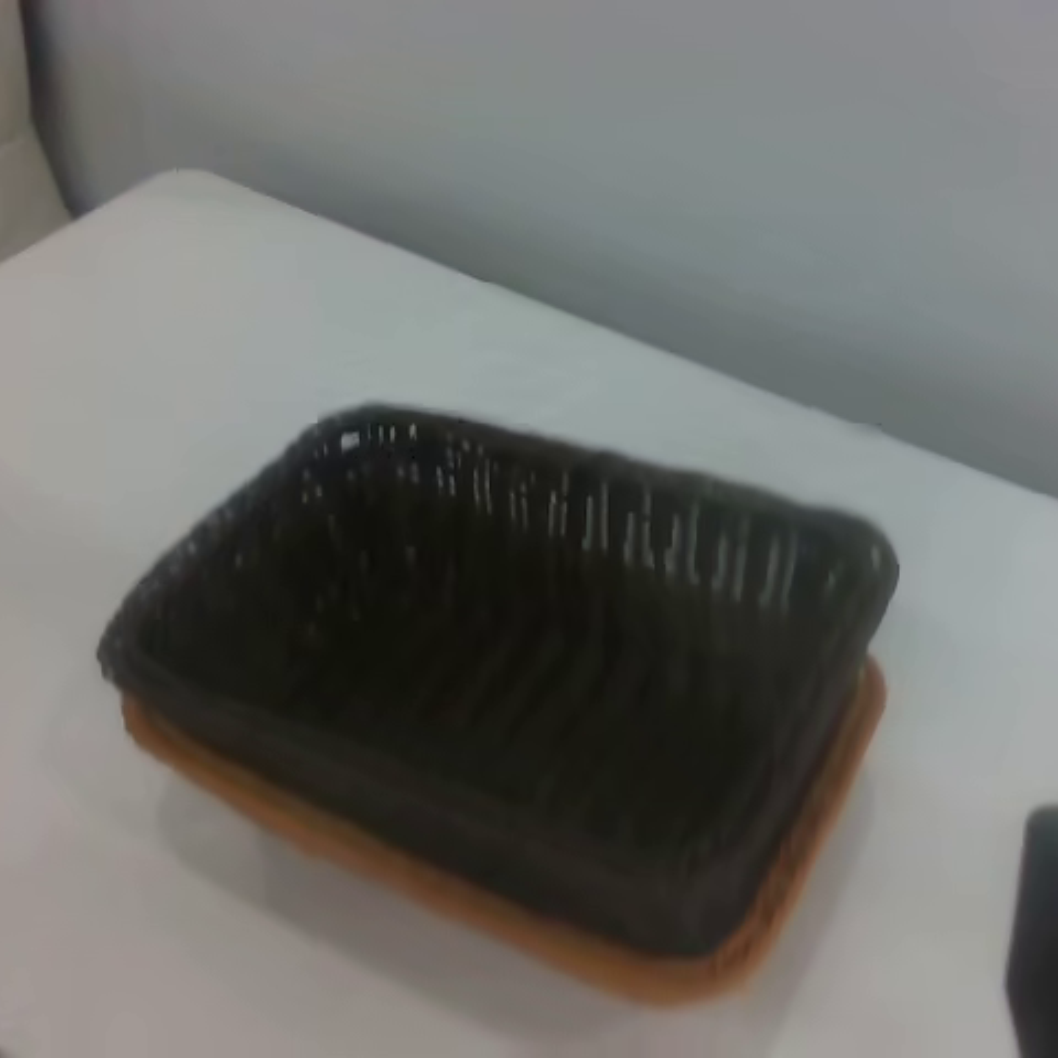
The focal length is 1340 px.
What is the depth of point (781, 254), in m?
0.824
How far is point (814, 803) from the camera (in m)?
0.521
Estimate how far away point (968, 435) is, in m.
0.838
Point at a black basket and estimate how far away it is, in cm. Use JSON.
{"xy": [514, 640], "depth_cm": 68.2}
